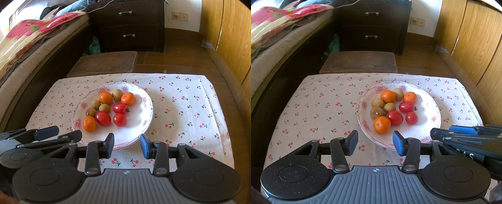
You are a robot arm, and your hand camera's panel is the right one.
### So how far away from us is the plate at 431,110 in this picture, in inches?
10 in

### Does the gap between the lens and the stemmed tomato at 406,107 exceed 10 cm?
yes

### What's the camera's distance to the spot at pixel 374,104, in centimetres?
26 cm

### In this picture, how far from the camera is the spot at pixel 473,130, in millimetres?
121 mm

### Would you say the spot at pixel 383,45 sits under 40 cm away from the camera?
no

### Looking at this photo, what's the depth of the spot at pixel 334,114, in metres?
0.26 m

